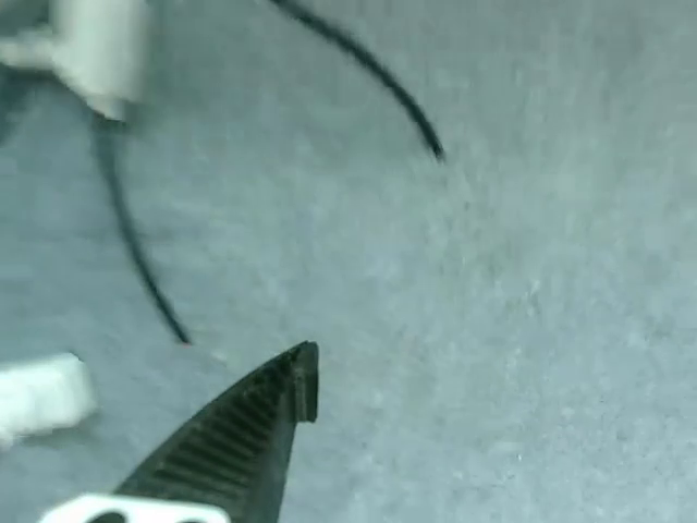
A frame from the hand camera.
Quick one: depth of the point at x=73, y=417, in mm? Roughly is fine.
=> 241
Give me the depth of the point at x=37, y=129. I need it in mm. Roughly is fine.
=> 231
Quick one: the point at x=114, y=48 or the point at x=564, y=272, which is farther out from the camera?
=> point at x=564, y=272
